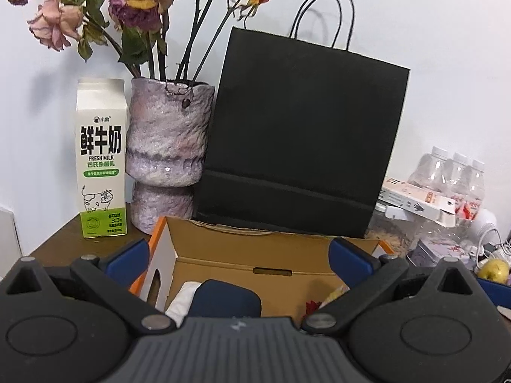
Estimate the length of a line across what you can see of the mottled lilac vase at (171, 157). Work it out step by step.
Actual span ≈ 11.3 cm
Edge pixels: (126, 153), (203, 161)
Span in pixels = √((203 - 126)² + (161 - 153)²) = 77 px
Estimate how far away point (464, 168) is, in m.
0.435
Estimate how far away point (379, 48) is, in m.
0.413
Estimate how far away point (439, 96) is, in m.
0.422
